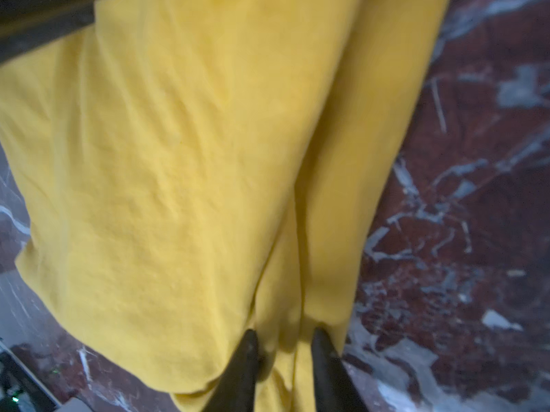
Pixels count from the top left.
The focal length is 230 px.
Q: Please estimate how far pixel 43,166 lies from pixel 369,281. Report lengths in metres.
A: 0.204 metres.
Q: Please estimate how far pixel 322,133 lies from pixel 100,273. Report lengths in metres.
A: 0.136 metres.
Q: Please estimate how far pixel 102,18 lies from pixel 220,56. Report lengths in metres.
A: 0.063 metres.
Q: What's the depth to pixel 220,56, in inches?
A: 3.1 inches.
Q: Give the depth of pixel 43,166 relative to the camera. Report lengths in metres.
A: 0.156 metres.
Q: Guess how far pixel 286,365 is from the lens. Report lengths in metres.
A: 0.095 metres.
